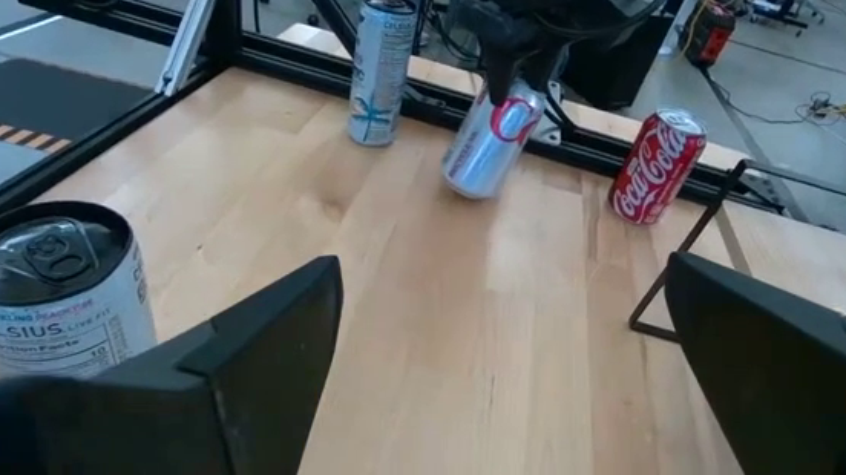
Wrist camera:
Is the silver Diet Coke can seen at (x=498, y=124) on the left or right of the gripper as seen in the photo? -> right
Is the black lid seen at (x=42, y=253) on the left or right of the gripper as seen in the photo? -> left
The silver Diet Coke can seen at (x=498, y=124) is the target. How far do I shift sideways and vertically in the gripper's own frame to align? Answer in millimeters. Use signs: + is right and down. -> (35, 45)
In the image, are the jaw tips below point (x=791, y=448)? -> no
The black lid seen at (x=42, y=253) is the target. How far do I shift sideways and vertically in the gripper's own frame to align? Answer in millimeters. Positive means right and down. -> (-163, 29)
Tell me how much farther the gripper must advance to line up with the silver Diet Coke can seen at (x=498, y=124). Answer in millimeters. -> 367
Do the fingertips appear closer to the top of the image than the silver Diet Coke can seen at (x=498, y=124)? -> no
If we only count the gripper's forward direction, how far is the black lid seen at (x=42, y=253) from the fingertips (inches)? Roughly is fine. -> 3
